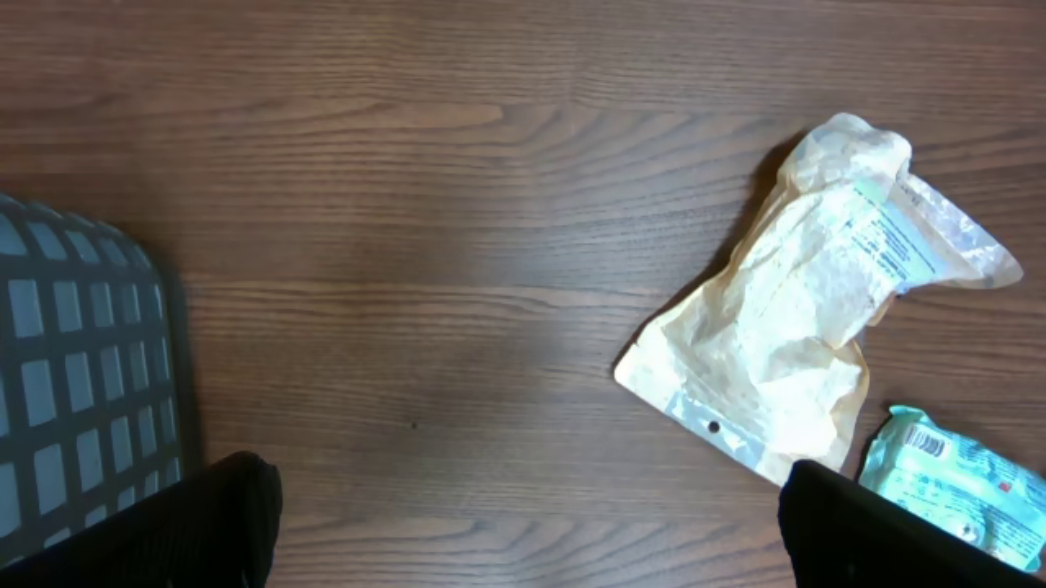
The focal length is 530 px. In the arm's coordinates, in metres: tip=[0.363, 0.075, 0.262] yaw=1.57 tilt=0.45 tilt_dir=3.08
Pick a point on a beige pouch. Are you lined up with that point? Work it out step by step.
Beige pouch: pixel (746, 361)
Where the gripper would land: (511, 342)
Error right in the picture ≈ 0.146 m
Error up in the picture ≈ -0.008 m
Picture right, in the arm's axes = (cos(yaw), sin(yaw)) = (cos(1.57), sin(1.57)) = (0.001, 1.000)
Picture up, in the arm's axes = (-sin(yaw), cos(yaw)) = (-1.000, 0.001)
Move = error right · picture right + error up · picture up = 0.146 · (0.001, 1.000) + (-0.008) · (-1.000, 0.001) = (0.008, 0.146) m
Target = tip + move = (0.363, 0.075) + (0.008, 0.146) = (0.371, 0.221) m
Distance to move = √(0.008² + 0.146²) = 0.146 m
Lined up (within 0.02 m)? 0.146 ≥ 0.02, so no
